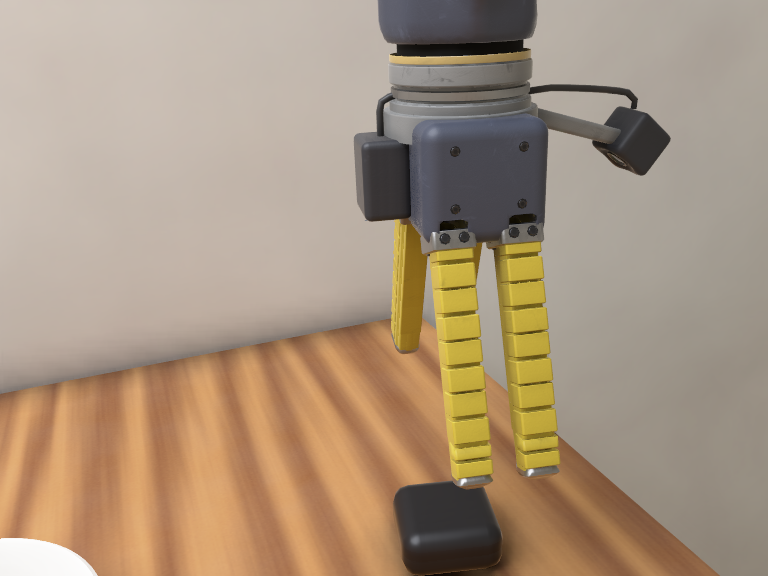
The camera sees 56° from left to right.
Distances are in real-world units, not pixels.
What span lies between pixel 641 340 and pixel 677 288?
7.5cm

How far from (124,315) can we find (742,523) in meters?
0.93

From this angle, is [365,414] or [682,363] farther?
[682,363]

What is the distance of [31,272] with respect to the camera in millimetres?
581

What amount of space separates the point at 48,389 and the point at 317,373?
0.23 meters

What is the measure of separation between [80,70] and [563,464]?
0.46 m

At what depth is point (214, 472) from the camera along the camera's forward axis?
486 millimetres

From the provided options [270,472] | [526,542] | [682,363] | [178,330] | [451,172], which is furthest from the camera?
[682,363]

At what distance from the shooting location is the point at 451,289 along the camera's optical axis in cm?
30.1

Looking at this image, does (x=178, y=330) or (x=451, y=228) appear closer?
(x=451, y=228)

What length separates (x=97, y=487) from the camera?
476 mm

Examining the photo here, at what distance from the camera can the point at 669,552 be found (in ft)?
1.31

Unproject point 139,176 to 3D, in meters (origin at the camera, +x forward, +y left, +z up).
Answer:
(0.588, 0.201, 0.092)

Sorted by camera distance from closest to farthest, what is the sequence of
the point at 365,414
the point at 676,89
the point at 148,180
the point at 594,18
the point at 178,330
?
the point at 365,414, the point at 148,180, the point at 178,330, the point at 594,18, the point at 676,89

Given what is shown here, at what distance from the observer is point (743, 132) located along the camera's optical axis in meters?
0.81

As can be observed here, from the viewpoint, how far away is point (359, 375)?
609 millimetres

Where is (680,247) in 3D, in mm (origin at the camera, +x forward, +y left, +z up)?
(833, -345, 47)

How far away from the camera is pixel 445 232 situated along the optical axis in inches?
11.74

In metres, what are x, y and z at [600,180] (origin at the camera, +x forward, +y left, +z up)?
(0.760, -0.230, 0.114)

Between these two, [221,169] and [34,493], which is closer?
[34,493]

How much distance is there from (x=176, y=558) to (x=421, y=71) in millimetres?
302

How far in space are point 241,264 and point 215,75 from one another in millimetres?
164

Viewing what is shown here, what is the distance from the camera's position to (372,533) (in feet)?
1.39
